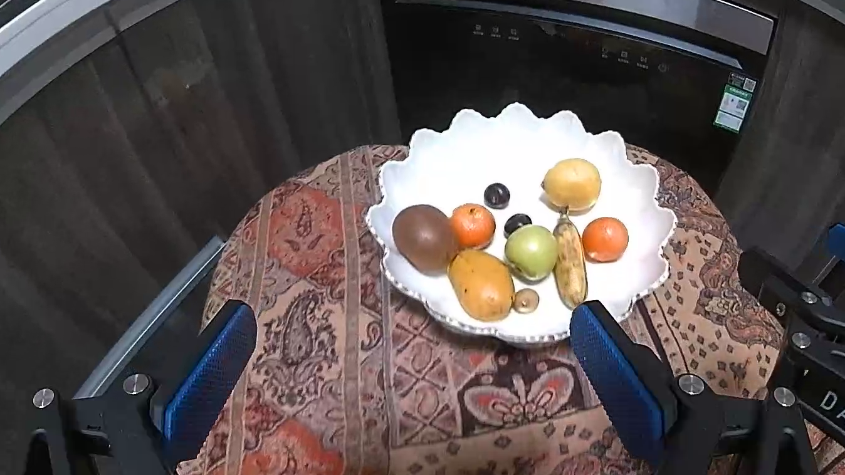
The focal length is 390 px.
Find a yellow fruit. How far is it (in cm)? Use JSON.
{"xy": [572, 185], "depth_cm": 35.9}
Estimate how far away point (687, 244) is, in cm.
33.9
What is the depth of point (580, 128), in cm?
40.4
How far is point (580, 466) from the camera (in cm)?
21.5
